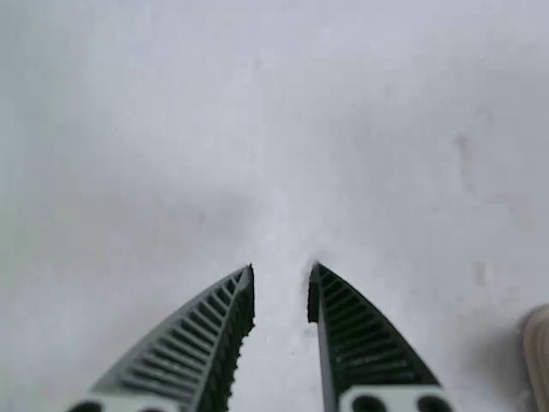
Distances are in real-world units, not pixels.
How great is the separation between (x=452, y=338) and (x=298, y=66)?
0.135 m

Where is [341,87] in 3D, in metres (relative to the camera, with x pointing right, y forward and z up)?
(0.033, 0.168, 0.049)

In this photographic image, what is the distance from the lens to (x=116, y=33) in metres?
0.162

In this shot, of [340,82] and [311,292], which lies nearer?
[311,292]

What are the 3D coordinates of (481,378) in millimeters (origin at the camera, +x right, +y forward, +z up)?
(94, 170, -77)

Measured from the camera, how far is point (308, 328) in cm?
16.6

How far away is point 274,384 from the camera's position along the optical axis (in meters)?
0.165

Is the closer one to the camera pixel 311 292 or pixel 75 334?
pixel 311 292

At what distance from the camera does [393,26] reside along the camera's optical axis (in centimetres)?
16.9

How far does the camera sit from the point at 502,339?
0.171 m

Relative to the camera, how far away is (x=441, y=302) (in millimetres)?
170

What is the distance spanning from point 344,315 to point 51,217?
0.125 meters

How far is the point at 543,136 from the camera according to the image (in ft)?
0.569

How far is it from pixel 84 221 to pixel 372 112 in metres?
0.130

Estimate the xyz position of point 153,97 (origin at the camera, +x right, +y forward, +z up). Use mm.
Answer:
(-47, 163, 43)

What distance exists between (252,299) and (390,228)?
2.93 inches

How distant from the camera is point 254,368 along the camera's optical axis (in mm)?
165

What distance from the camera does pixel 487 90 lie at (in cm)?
17.2

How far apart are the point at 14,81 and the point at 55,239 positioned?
66 mm

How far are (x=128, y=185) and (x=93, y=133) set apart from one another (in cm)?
2.6

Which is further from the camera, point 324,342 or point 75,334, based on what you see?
point 75,334
